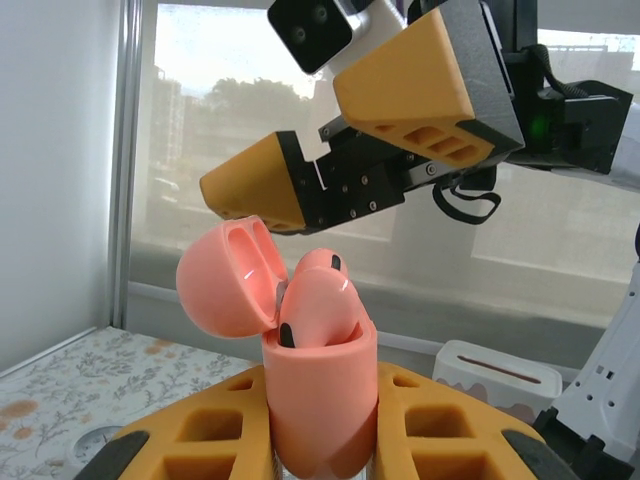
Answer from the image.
1. What's the range from the camera to the spot at (94, 254)?
80.6 cm
2. How far is the spot at (79, 144) from where the picture was taken?
72.0 cm
3. How far from the camera would you say the pink charging case at (318, 401) is?
6.3 cm
4. If I'm looking through this camera, how far away is the spot at (418, 131)?
12.7 cm
5. Which one is deeper in the image, the spot at (250, 327) or the spot at (162, 142)?
the spot at (162, 142)
6. Depth reading at the spot at (608, 258)?
72.9 cm
7. How far into the scene is the spot at (177, 396), counting from the camera?
60.6 cm
